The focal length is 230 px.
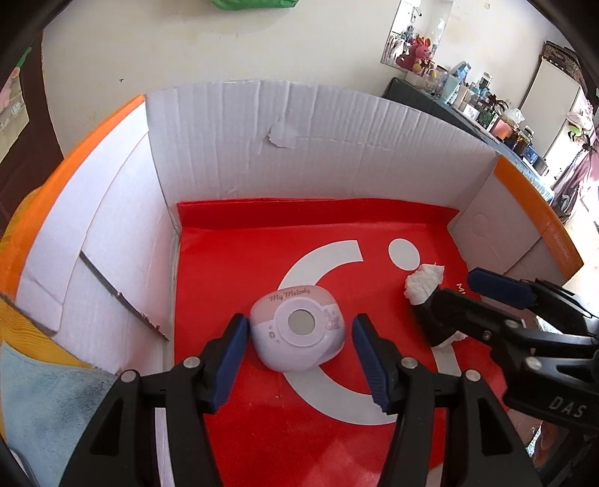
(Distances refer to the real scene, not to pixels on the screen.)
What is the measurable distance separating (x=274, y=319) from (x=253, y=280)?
1.79 inches

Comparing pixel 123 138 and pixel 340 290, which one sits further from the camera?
pixel 340 290

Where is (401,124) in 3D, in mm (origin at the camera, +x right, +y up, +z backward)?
(68, 91, -124)

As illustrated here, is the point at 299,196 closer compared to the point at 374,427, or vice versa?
the point at 374,427

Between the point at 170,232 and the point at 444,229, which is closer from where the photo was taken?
the point at 170,232

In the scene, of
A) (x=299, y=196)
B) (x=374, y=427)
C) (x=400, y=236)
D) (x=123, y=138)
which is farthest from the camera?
(x=400, y=236)

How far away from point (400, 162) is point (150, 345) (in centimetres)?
20.0

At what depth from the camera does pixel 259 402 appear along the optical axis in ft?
0.35

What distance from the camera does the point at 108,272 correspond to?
0.208 feet

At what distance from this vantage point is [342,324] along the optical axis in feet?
0.39

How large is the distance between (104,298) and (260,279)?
0.10 metres

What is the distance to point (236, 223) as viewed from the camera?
0.530 ft

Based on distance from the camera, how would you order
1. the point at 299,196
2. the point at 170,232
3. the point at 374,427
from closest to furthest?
the point at 374,427
the point at 170,232
the point at 299,196

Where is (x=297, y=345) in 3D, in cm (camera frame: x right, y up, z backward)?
(-0.1, -4.1, -10.5)

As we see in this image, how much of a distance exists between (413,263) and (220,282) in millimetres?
154

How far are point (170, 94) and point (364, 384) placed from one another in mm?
194

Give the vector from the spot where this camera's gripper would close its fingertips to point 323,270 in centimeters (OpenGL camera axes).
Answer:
(1.7, 2.7, -3.2)

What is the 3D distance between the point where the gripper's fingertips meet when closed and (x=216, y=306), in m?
0.05

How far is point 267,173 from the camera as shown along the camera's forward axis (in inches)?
5.48

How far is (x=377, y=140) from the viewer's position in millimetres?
133

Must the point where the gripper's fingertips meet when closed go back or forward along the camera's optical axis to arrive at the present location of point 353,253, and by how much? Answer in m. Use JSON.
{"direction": "forward", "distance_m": 0.044}

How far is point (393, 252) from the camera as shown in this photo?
18.2 cm

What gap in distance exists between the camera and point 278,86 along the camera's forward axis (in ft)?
0.32

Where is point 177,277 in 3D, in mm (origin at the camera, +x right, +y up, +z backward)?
(-83, -12, -139)

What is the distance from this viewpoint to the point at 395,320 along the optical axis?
0.486 feet

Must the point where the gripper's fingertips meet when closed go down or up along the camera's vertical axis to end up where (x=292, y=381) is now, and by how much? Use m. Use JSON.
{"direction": "down", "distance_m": 0.033}

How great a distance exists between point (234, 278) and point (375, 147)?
13.0cm
